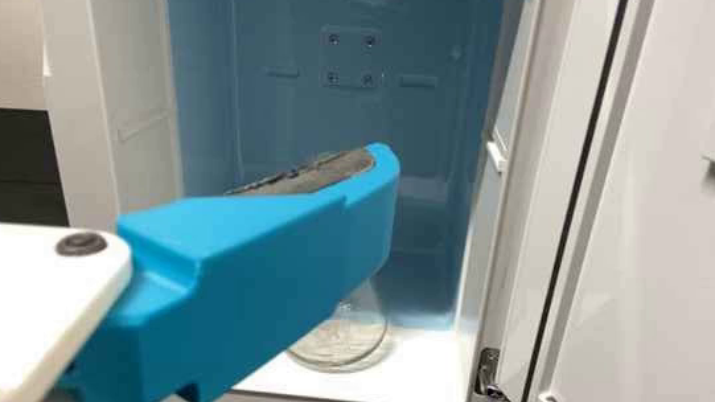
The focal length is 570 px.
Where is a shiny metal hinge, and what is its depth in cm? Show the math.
Location: (485, 386)
Edges: (490, 348), (490, 398)
Apparent span = 398 - 348 = 50 px
Real span ~ 2.9 cm
Distance from the camera = focal length * real span / apparent span = 570 * 2.9 / 50 = 33.1 cm
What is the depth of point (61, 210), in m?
0.661
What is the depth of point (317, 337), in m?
0.422
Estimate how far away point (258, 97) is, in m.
0.488
